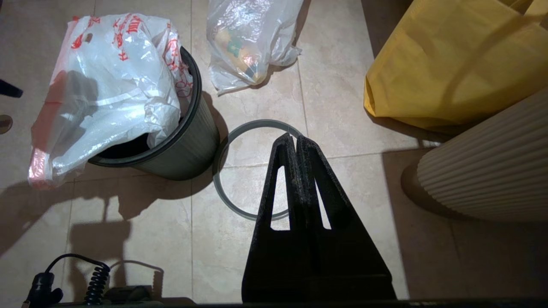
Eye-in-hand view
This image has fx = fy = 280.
Compared with point <35, 30>, is point <156, 63> closer to the camera?
[A] Yes
[B] No
[A]
Depth estimate for point <436, 275>, please.
[A] 302mm
[B] 600mm
[B]
Which one is more distant from the lens: point <491, 84> or point <193, 45>?
[A] point <193, 45>
[B] point <491, 84>
[A]
Find the distance between point <72, 143> and the camera.
[A] 1836mm
[B] 418mm
[C] 876mm
[B]
Guess how far point <373, 22> is from the lens.
[A] 780mm
[B] 417mm
[A]
